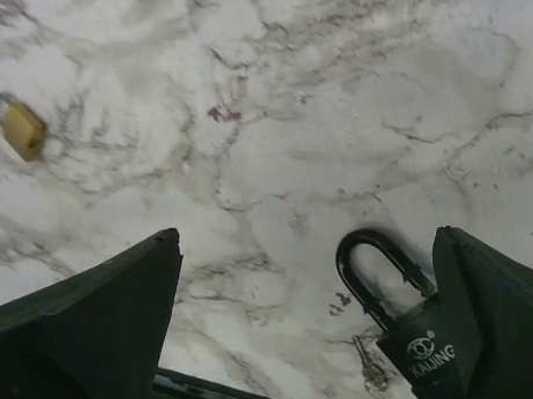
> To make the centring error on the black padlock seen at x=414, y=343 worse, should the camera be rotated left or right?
left
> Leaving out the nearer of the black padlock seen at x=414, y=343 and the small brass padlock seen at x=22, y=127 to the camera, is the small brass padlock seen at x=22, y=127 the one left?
yes
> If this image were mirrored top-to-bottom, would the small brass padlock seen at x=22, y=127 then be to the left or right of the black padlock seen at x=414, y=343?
left
